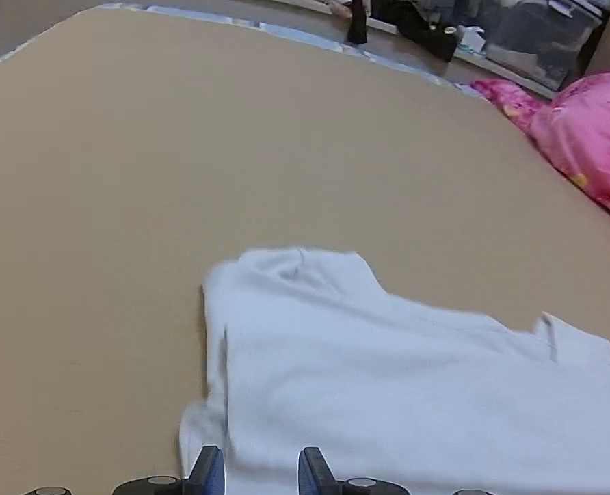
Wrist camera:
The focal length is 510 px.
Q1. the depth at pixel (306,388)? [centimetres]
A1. 32.5 cm from the camera.

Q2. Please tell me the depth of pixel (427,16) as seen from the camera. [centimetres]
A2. About 201.2 cm.

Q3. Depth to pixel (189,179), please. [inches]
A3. Roughly 22.1 in from the viewpoint.

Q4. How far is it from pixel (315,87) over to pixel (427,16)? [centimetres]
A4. Somewhere around 133.8 cm.

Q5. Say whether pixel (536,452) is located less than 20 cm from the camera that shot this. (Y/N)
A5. N.

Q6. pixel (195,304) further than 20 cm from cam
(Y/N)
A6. Y.

